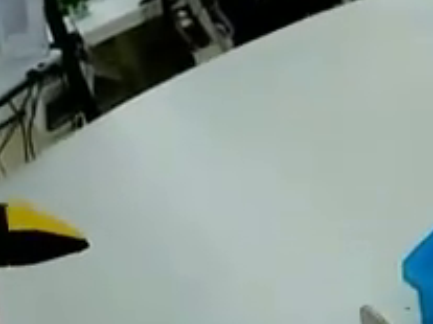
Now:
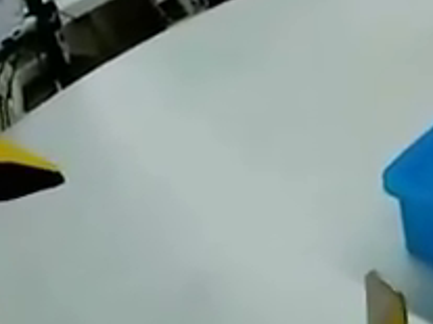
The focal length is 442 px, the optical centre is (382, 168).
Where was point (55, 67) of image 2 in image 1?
[80, 95]
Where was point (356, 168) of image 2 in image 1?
[377, 238]
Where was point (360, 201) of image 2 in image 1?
[380, 275]
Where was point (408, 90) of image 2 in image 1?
[431, 155]
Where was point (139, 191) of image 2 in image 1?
[162, 246]
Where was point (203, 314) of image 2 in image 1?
out of view
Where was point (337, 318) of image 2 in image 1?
out of view
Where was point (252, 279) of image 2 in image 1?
out of view
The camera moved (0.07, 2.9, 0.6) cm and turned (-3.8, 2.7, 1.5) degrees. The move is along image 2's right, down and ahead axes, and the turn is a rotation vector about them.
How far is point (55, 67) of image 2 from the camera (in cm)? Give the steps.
In image 1: (80, 95)
Lens distortion: too large to triangulate
Estimated depth ≈ 67.1 cm
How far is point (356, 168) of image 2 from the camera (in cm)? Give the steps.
In image 1: (377, 238)
Lens distortion: small
Without the rotation = (377, 238) rotated by (3.8, -2.7, -1.5) degrees = (358, 209)
Shift in y = 209 - 168 = 41 px
Pixels from centre = 209 - 168 = 41 px
Depth = (focal length · move down - pixels from centre · move ahead) / shift = (442 · 2.9 - 41 · 0.6) / 41 = (1281.8 - 24.6) / 41 = 1257.2 / 41 = 30.7 cm
